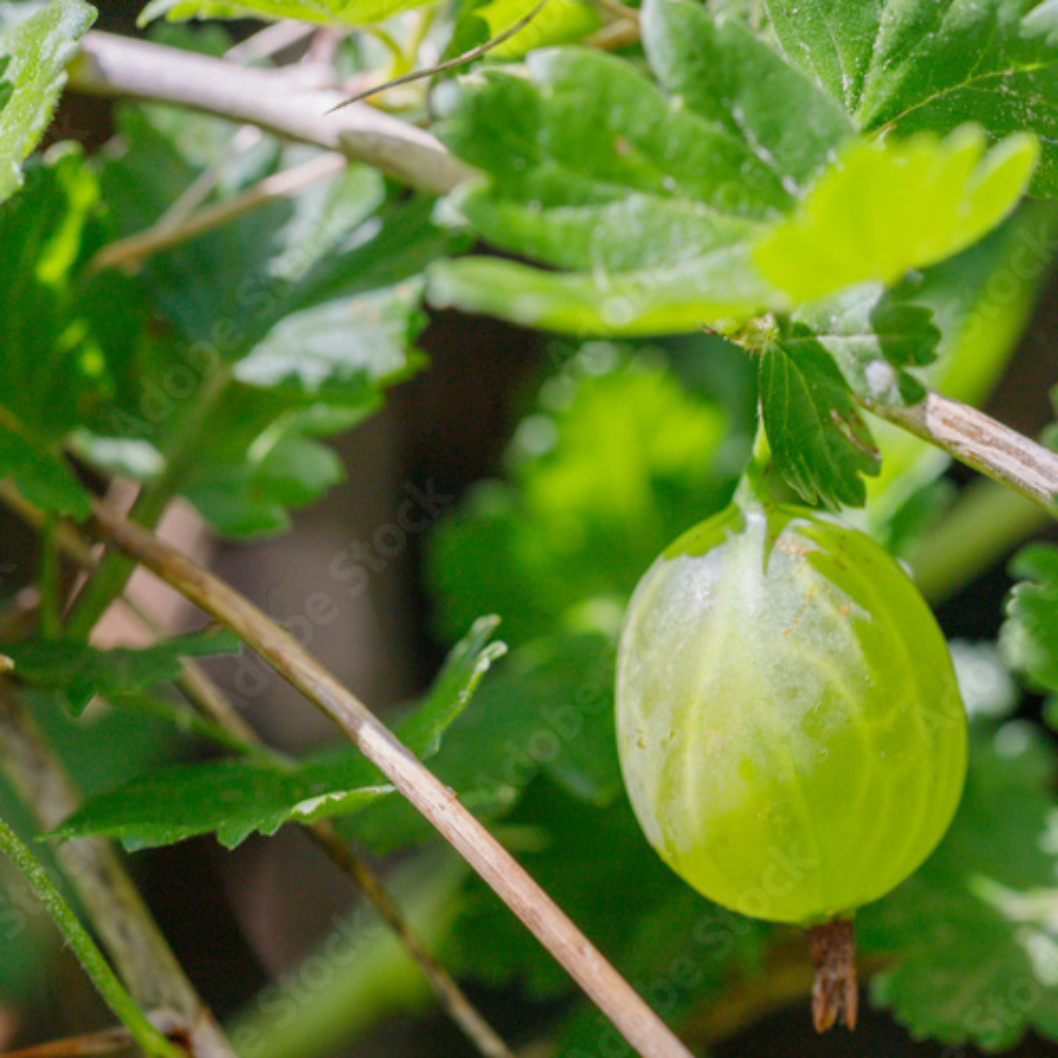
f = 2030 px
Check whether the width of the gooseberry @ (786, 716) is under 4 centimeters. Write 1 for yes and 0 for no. 1
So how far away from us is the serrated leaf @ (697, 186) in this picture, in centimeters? 9.8 centimeters
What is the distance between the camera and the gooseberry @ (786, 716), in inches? 4.2 inches
